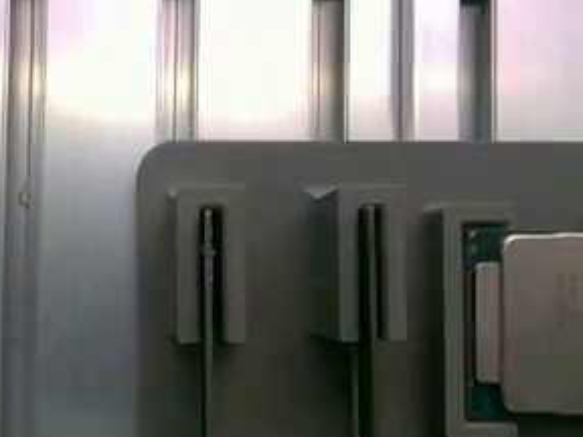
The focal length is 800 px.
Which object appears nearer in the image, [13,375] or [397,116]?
[13,375]

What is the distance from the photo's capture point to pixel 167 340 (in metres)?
0.20

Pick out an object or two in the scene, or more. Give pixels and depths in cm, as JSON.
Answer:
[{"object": "square silver chip", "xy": [573, 324], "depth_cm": 20.1}]

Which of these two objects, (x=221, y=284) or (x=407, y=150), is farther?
(x=407, y=150)

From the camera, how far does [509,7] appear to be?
228 mm

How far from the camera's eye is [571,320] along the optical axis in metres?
0.20

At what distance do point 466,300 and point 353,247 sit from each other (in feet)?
0.11

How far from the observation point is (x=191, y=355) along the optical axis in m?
0.20

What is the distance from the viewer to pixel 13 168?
199 millimetres

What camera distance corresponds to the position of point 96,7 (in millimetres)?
206

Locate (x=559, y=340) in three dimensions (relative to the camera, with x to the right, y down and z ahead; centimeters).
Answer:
(6.3, 2.9, 20.0)

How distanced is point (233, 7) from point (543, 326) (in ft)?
0.37

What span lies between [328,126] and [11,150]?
0.276 ft

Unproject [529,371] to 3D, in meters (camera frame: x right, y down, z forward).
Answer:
(0.056, 0.037, 0.198)

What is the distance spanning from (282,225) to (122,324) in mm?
47

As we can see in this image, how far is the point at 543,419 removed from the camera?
21.1 cm

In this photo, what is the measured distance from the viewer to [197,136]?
0.21 metres

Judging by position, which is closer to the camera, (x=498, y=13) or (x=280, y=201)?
(x=280, y=201)
